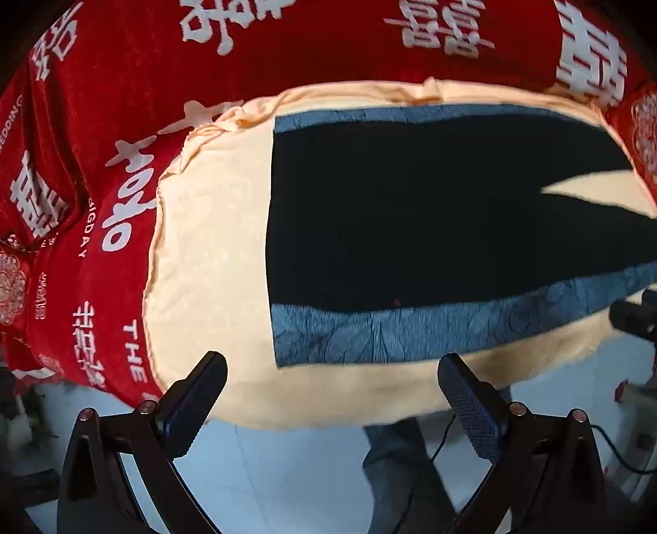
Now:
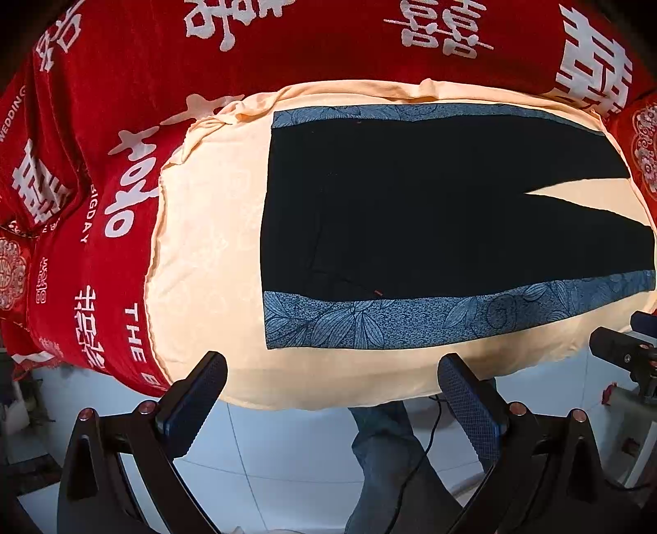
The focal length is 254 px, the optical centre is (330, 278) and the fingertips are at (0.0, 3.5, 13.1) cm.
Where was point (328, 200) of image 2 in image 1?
[337, 206]
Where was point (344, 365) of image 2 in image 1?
[361, 381]
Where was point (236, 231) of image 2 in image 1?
[239, 243]
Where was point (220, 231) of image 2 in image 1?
[221, 243]
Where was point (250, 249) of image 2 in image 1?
[255, 261]
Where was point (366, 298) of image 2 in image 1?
[384, 309]
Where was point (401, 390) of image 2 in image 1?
[422, 405]
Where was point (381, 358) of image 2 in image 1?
[401, 372]
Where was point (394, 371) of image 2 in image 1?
[414, 385]
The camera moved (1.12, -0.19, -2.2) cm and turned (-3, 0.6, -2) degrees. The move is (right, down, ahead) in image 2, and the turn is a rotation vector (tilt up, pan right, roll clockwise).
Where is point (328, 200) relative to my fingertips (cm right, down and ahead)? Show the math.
Same point in image 1: (337, 206)
Lens distortion: small
Corrected for the turn = (337, 206) rotated by (3, -0.6, 2) degrees = (337, 192)
Shift in x = 337 − 328 = 9 px, too small to triangulate
Estimated depth ≈ 28.9 cm
Right of the camera ≈ -0.3 cm
Down from the camera ≈ -9.2 cm
Offset = (right, down, depth) − fingertips = (-0.3, -9.2, 28.9) − (0.0, 3.5, 13.1) = (-0.3, -12.7, 15.8) cm
Would closing now pinch that exact spot? no
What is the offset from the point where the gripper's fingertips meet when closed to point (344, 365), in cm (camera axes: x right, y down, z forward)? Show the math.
Same point in image 1: (361, 381)
Lens distortion: too large to triangulate
Estimated depth ≈ 28.4 cm
Right of the camera ≈ 1.6 cm
Down from the camera ≈ 10.1 cm
Offset = (right, down, depth) − fingertips = (1.6, 10.1, 28.4) − (0.0, 3.5, 13.1) = (1.6, 6.6, 15.3) cm
Would closing now pinch that exact spot? no
